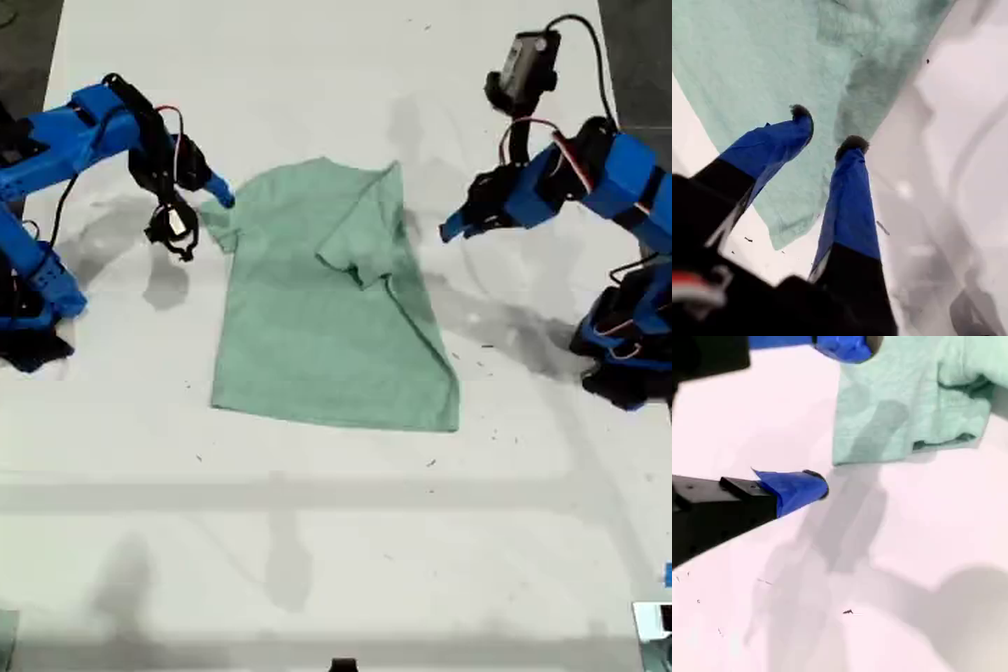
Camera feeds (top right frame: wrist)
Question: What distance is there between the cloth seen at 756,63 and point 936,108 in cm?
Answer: 15.7

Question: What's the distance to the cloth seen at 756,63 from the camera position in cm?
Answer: 29.7

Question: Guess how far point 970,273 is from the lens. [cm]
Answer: 28.6

